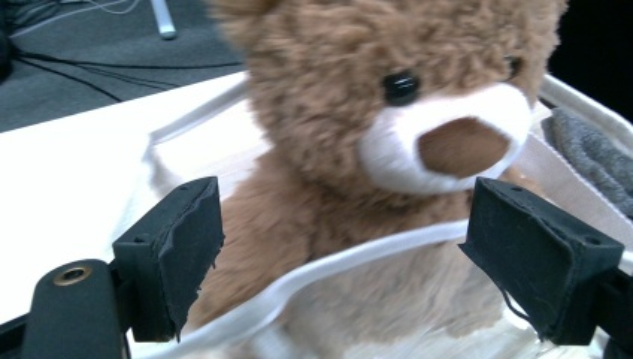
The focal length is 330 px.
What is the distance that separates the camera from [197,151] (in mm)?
375

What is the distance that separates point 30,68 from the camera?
1.347 metres

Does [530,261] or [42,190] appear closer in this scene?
[530,261]

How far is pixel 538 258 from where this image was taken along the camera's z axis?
0.071m

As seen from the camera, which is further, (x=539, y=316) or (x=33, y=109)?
(x=33, y=109)

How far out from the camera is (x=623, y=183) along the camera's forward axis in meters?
0.346

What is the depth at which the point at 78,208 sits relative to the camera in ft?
1.058

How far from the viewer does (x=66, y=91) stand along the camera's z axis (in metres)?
1.287

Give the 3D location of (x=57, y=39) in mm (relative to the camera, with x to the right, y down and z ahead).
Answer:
(-1183, -640, 1468)

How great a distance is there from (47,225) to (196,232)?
1.080 ft

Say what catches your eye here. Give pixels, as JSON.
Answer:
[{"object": "bear", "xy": [373, 90]}]

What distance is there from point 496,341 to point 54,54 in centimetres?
185.8

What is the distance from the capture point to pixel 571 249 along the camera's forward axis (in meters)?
0.063

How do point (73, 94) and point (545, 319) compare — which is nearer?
point (545, 319)

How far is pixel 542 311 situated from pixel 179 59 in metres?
1.638

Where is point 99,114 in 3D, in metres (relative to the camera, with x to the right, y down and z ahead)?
(-0.268, -0.081, 0.397)

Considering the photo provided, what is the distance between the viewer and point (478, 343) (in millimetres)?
278

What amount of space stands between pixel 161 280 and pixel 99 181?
0.343 metres
